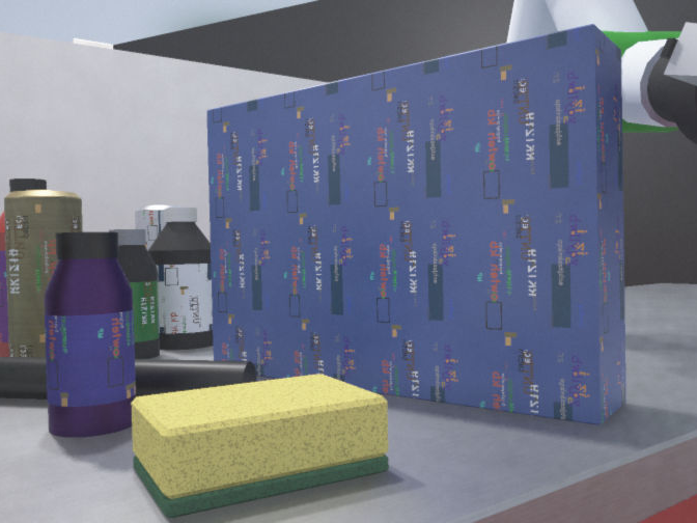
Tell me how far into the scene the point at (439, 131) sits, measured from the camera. 13.9 inches
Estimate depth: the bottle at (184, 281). 22.1 inches
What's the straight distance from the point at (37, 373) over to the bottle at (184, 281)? 8.1 inches
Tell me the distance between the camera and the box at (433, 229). 14.1 inches
